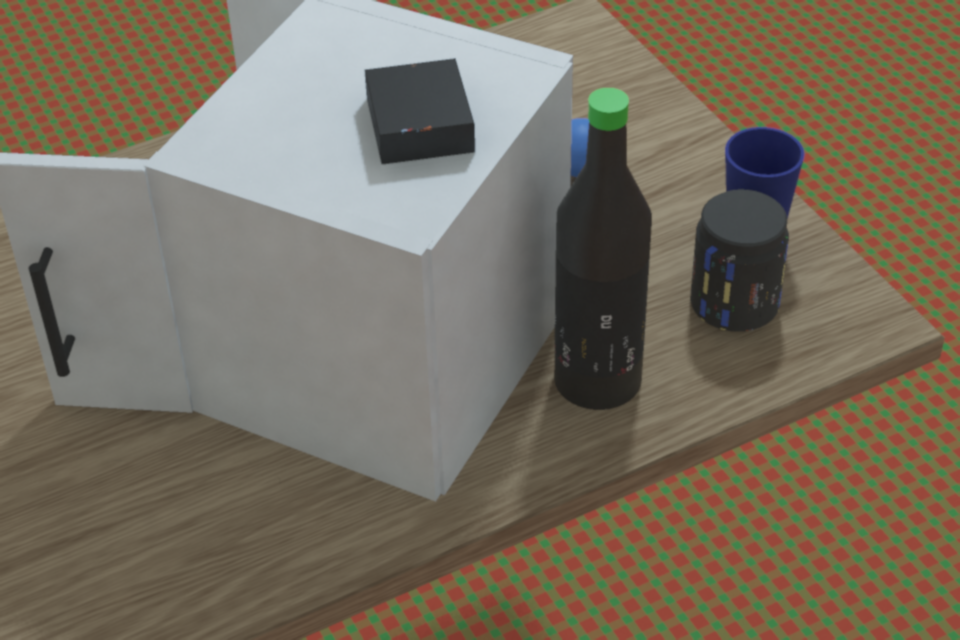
Prompt: Distance of the jar at (x=739, y=260) from camera < 0.7 metres? Reply YES or NO.
Response: NO

Prompt: Point (x=13, y=292) and point (x=429, y=460): which one is nearer to the camera?
Response: point (x=429, y=460)

Prompt: Compute the depth of the bottle at (x=602, y=267) in camera coordinates. Use m. Digits only.
Response: 1.39

Prompt: How far apart are the box at (x=419, y=111) and point (x=459, y=228) in real space, point to point? Use m. Digits only.
Response: 0.10

Prompt: Compare the depth of point (x=842, y=186) and point (x=459, y=228); which is closer to the camera?
Response: point (x=459, y=228)

Prompt: distance from camera to the box at (x=419, y=111)? Use m. Digits only.
Response: 1.32

